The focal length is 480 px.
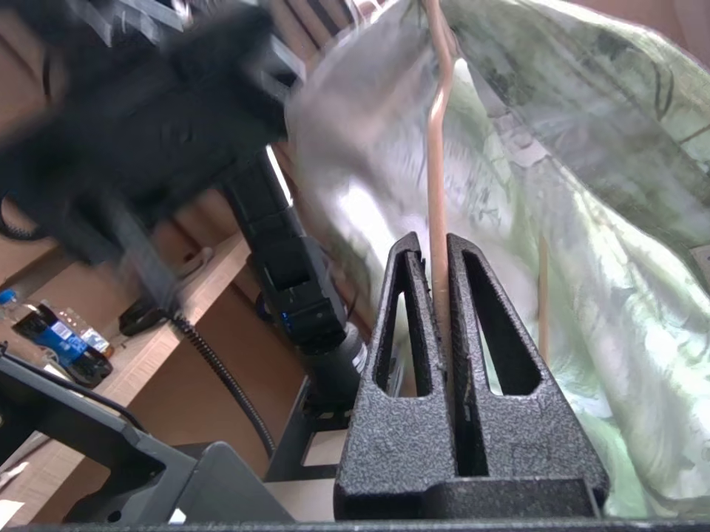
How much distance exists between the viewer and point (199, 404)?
140.8cm

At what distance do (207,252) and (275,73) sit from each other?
121.3cm

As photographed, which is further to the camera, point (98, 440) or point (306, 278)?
point (306, 278)

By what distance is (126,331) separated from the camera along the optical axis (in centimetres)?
113.3

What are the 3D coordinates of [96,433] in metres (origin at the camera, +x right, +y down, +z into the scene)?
(-0.150, 0.098, 0.291)

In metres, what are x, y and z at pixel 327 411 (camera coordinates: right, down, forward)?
(-0.035, 0.189, 0.625)

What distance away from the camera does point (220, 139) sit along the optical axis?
0.191m

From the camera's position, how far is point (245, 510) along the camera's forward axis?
13.02 inches

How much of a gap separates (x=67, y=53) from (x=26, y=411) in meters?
0.214

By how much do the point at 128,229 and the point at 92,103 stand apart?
1.73 inches

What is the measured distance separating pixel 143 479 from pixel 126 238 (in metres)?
0.178

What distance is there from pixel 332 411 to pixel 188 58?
1.711 feet

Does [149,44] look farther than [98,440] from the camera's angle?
No

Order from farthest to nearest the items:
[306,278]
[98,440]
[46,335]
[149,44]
1. [46,335]
2. [306,278]
3. [98,440]
4. [149,44]

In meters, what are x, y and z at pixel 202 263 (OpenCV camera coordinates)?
(-0.404, -0.007, 1.314)

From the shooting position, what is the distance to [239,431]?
1.464 metres

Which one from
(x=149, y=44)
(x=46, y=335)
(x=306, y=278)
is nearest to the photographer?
(x=149, y=44)

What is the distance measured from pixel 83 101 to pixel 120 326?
1.126 meters

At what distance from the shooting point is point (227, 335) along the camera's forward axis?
153.1cm

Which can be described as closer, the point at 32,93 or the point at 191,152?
the point at 191,152

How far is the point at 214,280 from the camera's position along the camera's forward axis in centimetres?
115.9

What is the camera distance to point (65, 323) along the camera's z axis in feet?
3.246

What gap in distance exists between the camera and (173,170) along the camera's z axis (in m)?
0.186
